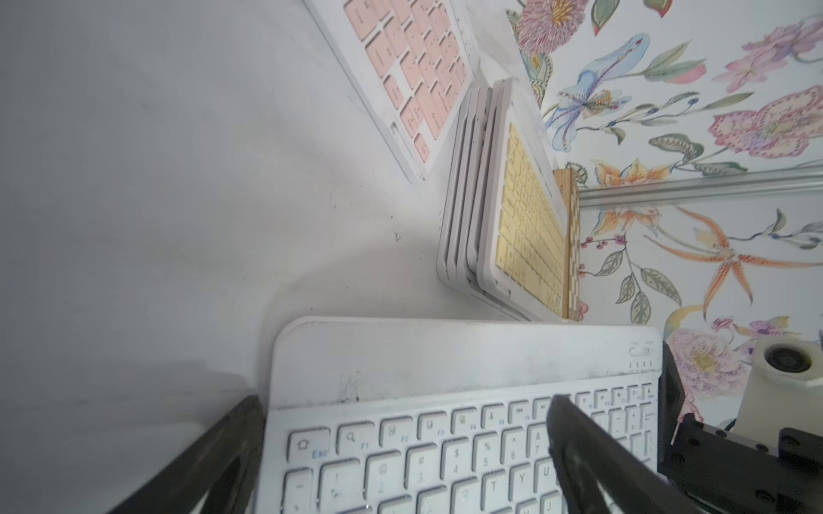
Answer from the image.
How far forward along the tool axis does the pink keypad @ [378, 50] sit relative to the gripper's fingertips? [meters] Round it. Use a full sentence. The forward distance from the fingertips along the gripper's axis to the pink keypad @ [378, 50] is 0.11 meters.
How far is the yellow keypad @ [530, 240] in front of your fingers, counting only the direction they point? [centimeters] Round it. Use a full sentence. The yellow keypad @ [530, 240] lies ahead of the gripper tips, along the gripper axis, by 15 centimeters.
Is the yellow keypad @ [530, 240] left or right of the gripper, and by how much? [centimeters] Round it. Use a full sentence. The left/right gap between the gripper fingers and the yellow keypad @ [530, 240] measures 10 centimeters to the right.
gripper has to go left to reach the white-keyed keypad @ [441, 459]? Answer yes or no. no
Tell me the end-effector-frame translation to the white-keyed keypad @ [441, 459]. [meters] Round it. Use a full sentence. Using the gripper's own axes, the move from the fingertips to the white-keyed keypad @ [441, 459] is 0.01 meters to the right, 0.04 meters down and 0.01 meters forward.
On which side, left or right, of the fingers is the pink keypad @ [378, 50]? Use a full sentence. With respect to the fingers, the pink keypad @ [378, 50] is located on the left.
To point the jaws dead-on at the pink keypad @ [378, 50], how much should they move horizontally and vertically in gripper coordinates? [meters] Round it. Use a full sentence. Aligning the claw with the pink keypad @ [378, 50] in the gripper's frame takes 0.01 meters to the left and 0.11 meters up.
